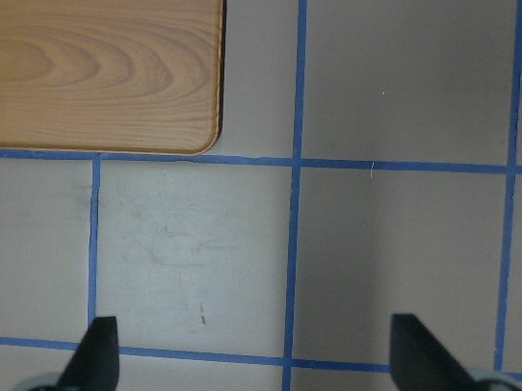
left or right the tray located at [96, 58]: Left.
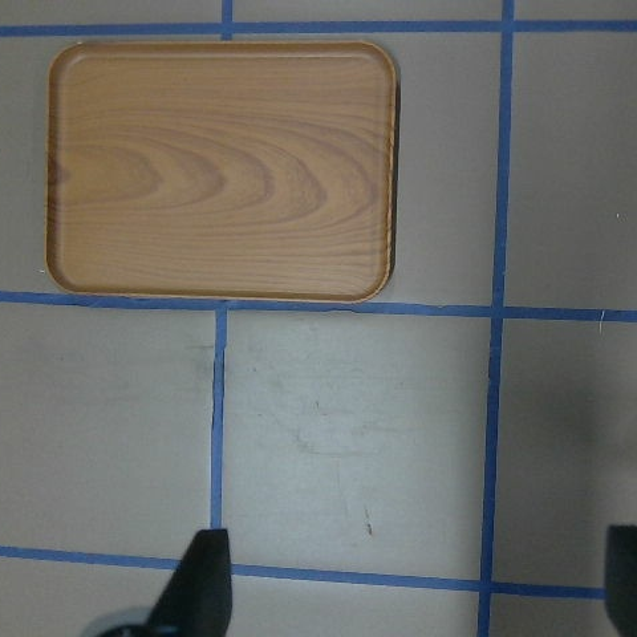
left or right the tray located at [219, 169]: Left.
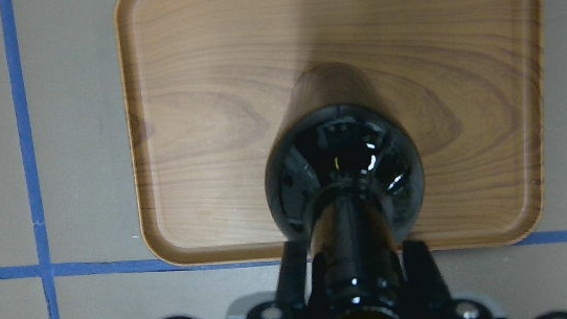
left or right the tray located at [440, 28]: Right.
